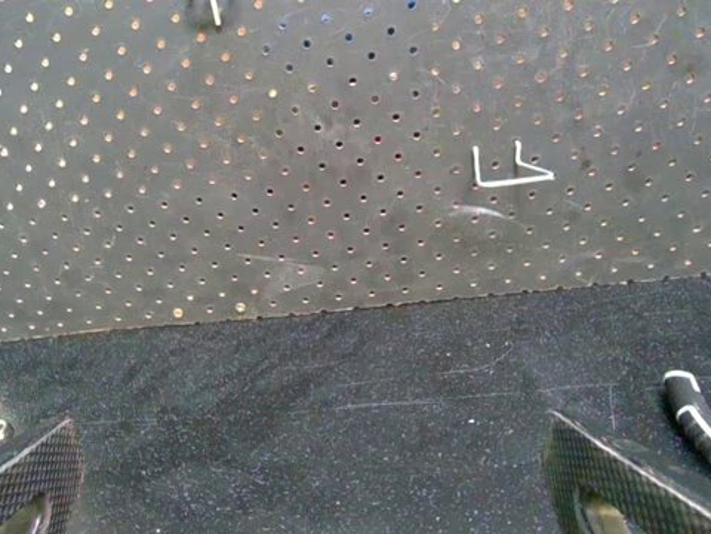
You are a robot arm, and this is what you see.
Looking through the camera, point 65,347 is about 37.2 cm away.
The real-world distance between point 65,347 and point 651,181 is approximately 45.9 cm.
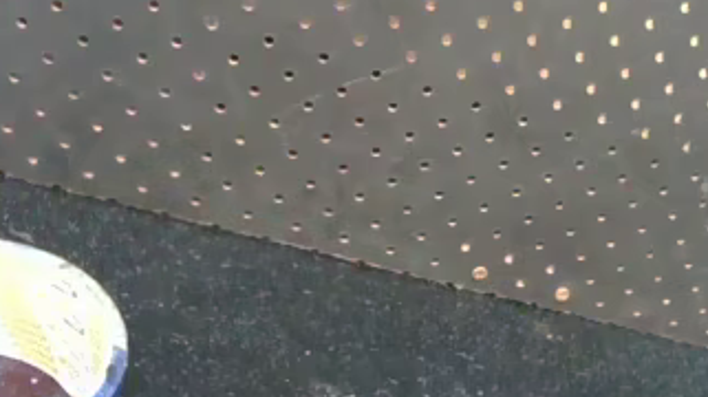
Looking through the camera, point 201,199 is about 36.5 cm away.
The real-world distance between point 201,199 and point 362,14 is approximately 12.2 cm.
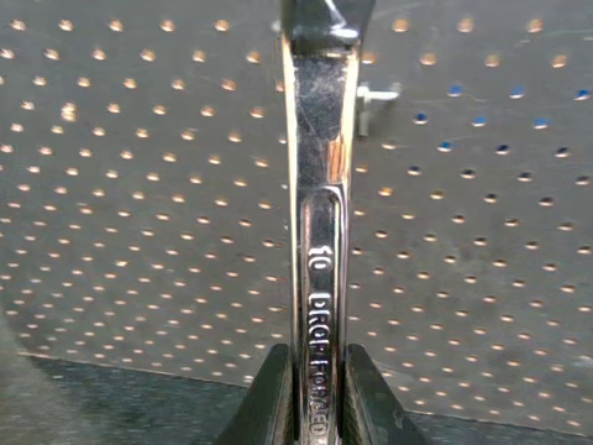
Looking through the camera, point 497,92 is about 17.0 cm away.
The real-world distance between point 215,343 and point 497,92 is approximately 24.5 cm.
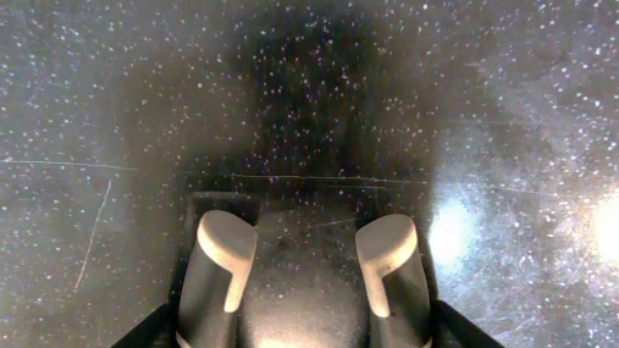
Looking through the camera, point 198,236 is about 8.1 cm away.
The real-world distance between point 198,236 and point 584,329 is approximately 9.9 cm.
